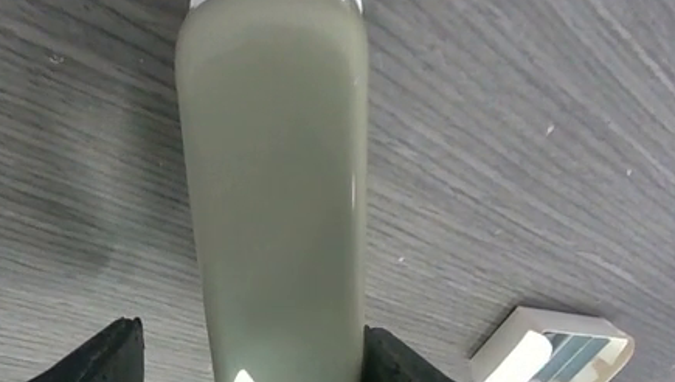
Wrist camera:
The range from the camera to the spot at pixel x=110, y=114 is 129 mm.
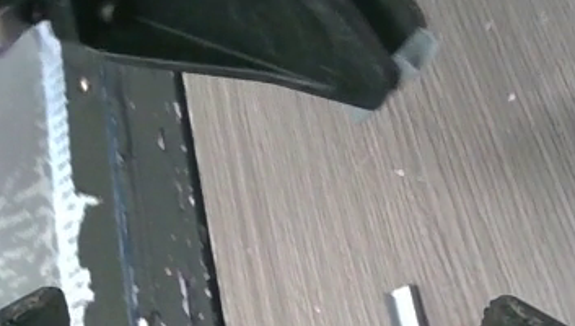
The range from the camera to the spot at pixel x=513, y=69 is 287 mm.
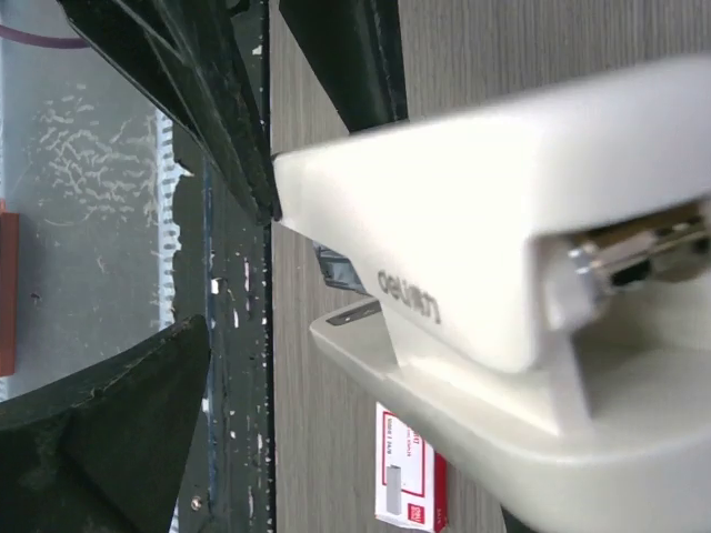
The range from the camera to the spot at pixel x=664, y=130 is 40 mm.
